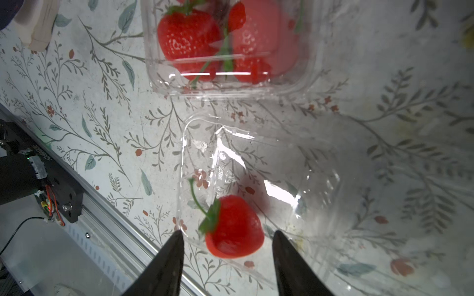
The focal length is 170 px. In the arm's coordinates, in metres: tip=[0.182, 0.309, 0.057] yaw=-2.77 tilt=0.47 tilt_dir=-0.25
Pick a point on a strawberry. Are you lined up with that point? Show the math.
Strawberry: pixel (264, 37)
Where the gripper would land: (248, 207)
Offset right in the image ≈ 0.012 m
Offset up in the image ≈ 0.099 m
Image right, in the arm's axes = (cos(yaw), sin(yaw)) = (cos(-2.77), sin(-2.77)) = (-0.932, -0.363)
Image up, in the arm's axes = (-sin(yaw), cos(yaw)) = (0.363, -0.932)
Move = offset right × image right + offset up × image up = 0.012 × (-0.932, -0.363) + 0.099 × (0.363, -0.932) = (0.025, -0.097) m
Target = tip + move = (0.182, 0.309) + (0.025, -0.097) = (0.207, 0.212) m
Length of the move = √(0.025² + (-0.097)²) = 0.100 m
Lined up (within 0.02 m)? 0.100 ≥ 0.02, so no
